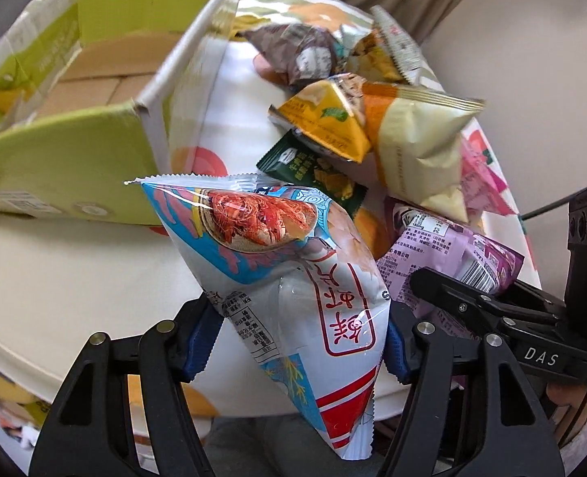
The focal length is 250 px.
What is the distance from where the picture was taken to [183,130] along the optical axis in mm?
126

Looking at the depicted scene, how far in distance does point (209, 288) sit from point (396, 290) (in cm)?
11.0

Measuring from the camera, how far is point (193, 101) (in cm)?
13.5

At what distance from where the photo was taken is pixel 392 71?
0.17 m

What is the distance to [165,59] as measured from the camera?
8.07 inches

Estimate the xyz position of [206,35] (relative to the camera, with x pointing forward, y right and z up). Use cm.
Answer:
(10.3, -5.2, 11.6)

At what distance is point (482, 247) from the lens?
4.92 inches

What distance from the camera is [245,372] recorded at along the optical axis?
154 mm

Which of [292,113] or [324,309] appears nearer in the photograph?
[324,309]

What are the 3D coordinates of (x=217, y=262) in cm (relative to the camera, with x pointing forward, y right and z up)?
(7.3, -2.3, -0.7)

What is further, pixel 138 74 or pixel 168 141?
pixel 138 74

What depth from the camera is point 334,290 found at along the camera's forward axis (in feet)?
0.24

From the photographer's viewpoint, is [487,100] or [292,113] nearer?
[292,113]

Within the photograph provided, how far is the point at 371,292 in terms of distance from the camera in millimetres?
76

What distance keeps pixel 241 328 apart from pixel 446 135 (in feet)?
0.52

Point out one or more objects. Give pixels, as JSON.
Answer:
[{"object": "green carton", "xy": [65, 161]}, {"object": "tablecloth", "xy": [53, 275]}]

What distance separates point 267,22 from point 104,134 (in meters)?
0.79

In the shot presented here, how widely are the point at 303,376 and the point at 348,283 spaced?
34 mm
